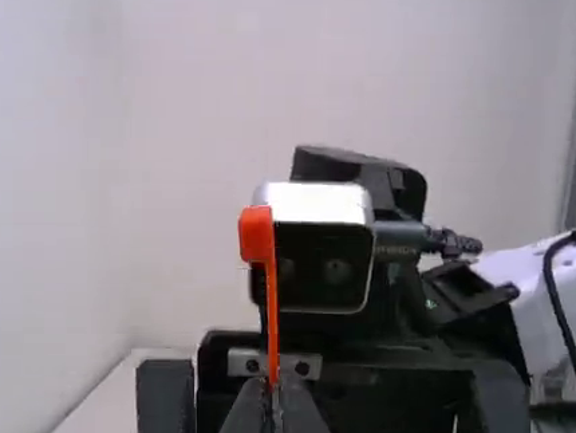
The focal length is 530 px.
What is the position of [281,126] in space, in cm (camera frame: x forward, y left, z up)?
(93.7, 1.2, 16.1)

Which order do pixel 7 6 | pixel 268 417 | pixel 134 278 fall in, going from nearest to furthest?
pixel 268 417, pixel 7 6, pixel 134 278

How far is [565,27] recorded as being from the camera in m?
0.824

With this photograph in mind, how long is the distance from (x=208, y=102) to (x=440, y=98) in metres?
0.407

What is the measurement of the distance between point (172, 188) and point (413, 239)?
0.855 meters

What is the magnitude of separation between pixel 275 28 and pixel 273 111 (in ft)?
0.468

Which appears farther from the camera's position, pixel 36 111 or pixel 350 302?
pixel 36 111

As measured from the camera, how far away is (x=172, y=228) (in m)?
1.014

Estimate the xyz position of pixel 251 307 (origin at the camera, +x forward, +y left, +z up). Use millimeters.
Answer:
(1013, 72, -176)

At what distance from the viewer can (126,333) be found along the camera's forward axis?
1060mm

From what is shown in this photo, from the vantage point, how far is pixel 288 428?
7.1 centimetres

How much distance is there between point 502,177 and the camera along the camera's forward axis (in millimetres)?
886

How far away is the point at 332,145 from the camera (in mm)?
928

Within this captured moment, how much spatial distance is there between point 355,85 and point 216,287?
463 mm

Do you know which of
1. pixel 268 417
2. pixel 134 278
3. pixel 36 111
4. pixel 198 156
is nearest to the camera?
pixel 268 417

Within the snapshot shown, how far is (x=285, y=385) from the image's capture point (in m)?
0.085

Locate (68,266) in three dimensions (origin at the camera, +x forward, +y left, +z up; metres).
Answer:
(0.845, 0.360, -0.081)

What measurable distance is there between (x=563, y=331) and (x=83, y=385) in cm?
83.2

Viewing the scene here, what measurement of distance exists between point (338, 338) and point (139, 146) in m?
0.847

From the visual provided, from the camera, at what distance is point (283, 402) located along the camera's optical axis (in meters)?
0.078

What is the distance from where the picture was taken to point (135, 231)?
3.373ft

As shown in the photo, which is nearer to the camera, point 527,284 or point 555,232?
point 527,284

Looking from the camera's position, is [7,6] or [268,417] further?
[7,6]
